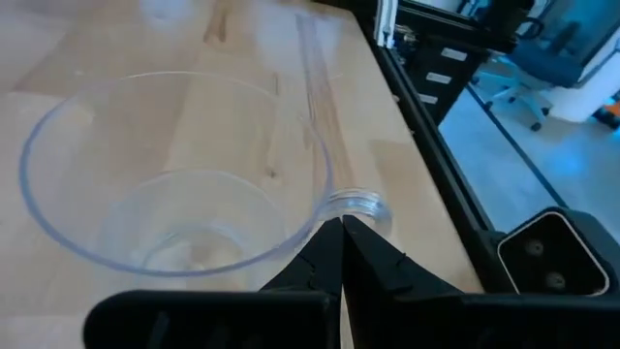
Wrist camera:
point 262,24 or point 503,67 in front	point 262,24
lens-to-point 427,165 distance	27.1 centimetres
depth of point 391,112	31.0 centimetres
